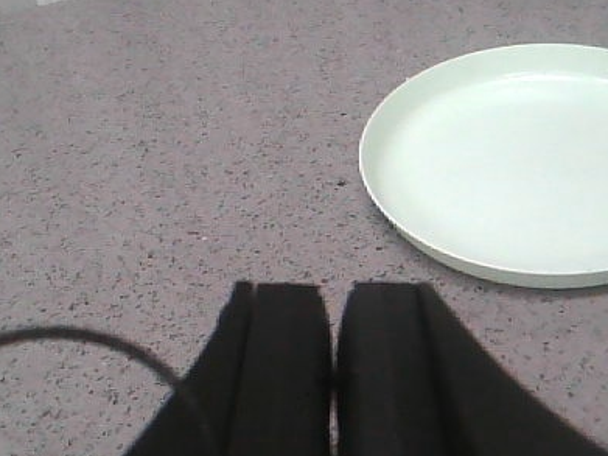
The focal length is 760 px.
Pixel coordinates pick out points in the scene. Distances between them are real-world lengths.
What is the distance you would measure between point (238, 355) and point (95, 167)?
1.291 feet

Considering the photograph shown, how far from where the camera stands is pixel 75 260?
1.338 ft

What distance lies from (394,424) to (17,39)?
24.01 inches

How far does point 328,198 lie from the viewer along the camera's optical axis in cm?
40.9

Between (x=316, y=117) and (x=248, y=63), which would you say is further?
(x=248, y=63)

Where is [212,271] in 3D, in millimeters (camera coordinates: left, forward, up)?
(45, 384, -21)

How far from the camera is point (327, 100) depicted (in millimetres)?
480

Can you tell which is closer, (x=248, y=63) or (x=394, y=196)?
(x=394, y=196)

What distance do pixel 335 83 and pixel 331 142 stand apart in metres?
0.065

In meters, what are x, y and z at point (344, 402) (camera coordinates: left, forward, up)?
(-0.005, 0.094, -0.021)

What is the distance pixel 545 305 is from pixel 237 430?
27.1 centimetres

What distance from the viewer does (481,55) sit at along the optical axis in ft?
1.484

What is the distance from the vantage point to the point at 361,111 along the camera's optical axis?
46.5 cm

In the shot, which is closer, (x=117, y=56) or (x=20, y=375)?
(x=20, y=375)

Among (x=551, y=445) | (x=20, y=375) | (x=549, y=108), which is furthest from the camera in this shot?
(x=549, y=108)

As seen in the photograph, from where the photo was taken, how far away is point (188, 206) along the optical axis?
42.5 centimetres

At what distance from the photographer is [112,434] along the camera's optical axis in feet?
1.067

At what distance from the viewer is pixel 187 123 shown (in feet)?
1.597

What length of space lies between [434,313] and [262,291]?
0.025 meters

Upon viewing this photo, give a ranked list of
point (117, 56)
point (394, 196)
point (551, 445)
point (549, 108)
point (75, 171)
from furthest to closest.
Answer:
1. point (117, 56)
2. point (75, 171)
3. point (549, 108)
4. point (394, 196)
5. point (551, 445)

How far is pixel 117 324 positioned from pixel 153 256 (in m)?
0.044

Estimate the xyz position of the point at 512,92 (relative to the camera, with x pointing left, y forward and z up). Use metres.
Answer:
(-0.125, 0.447, 0.081)

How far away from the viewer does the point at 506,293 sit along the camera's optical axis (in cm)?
34.1
